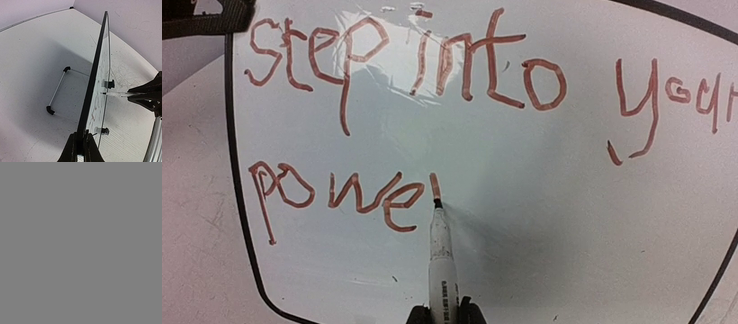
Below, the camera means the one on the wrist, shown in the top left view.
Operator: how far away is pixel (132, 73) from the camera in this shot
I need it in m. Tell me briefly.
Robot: From the viewpoint of this photo, pixel (132, 73) is 0.481 metres away.
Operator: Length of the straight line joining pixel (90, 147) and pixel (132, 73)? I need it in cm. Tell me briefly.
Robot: Going straight from pixel (90, 147) to pixel (132, 73) covers 47.5 centimetres.
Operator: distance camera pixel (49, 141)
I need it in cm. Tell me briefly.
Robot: The z-distance from the camera to pixel (49, 141) is 23.9 centimetres.
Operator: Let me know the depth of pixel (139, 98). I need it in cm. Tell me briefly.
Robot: The camera is separated from pixel (139, 98) by 20.2 centimetres.
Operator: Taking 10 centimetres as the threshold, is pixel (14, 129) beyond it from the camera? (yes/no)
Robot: Yes
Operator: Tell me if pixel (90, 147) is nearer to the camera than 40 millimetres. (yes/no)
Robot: No
